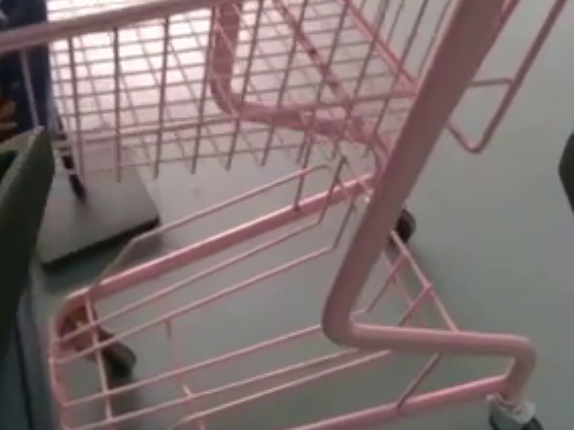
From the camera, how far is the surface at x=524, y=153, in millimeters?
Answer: 1315mm.
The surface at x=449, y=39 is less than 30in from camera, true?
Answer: Yes.
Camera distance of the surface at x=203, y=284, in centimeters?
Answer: 108.3cm.
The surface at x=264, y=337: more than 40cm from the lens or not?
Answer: Yes.
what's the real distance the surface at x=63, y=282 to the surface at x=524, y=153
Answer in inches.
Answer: 35.1in.
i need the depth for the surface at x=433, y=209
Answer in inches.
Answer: 48.0in.
